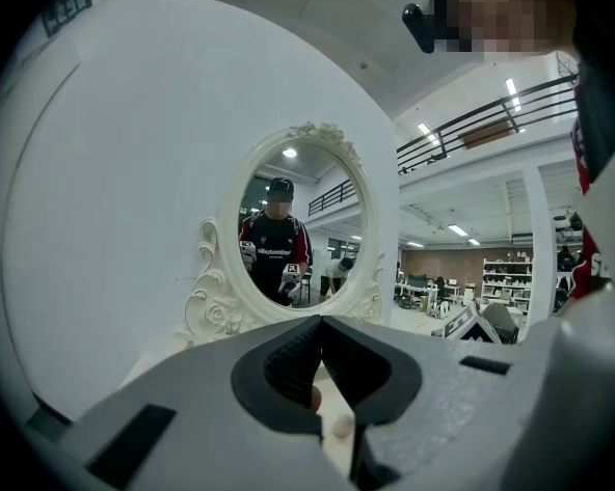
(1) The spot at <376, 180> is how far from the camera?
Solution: 24.9 in
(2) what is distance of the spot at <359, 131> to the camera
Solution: 23.9 in
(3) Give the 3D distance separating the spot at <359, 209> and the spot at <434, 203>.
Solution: 137.7 in
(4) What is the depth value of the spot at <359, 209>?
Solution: 23.5 in
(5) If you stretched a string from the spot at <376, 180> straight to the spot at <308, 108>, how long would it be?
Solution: 16.4 in
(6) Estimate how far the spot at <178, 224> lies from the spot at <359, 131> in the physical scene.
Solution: 31.4 in
